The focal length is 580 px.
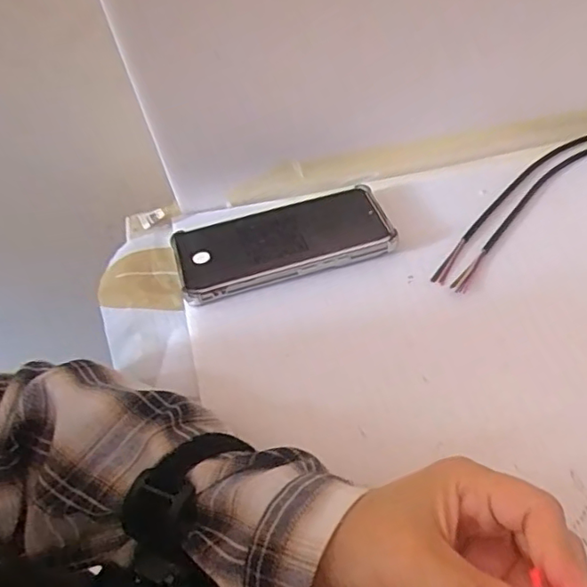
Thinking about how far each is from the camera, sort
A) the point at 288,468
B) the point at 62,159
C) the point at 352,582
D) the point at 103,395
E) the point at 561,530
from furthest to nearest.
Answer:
the point at 62,159 > the point at 103,395 > the point at 288,468 > the point at 352,582 > the point at 561,530

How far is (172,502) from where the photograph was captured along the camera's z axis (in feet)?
0.897

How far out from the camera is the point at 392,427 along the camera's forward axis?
347mm

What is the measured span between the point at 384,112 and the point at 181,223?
7.30 inches

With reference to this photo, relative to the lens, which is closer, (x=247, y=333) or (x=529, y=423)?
(x=529, y=423)

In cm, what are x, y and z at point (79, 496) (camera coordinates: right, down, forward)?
(-10.1, 9.8, 28.7)

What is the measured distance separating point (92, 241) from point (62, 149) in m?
0.123

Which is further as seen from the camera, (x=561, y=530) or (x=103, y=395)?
(x=103, y=395)

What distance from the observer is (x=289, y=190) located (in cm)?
51.3

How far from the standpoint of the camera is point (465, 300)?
1.340ft

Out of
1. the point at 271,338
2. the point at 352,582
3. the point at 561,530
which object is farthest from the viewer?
the point at 271,338

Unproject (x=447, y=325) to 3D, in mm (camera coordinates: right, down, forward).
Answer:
(108, 22, 393)

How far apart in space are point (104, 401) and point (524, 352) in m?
0.261

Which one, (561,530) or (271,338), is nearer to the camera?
(561,530)

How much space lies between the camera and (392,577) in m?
0.209

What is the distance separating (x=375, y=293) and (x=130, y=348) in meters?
0.182

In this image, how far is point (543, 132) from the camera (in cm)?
50.6

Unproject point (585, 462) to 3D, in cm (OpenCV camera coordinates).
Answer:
(17.5, 10.1, 32.0)

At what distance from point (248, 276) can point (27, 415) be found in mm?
171

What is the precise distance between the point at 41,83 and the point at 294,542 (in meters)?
0.450

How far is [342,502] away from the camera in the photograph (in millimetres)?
240

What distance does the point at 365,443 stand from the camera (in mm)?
344

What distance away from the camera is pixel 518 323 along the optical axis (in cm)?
38.6
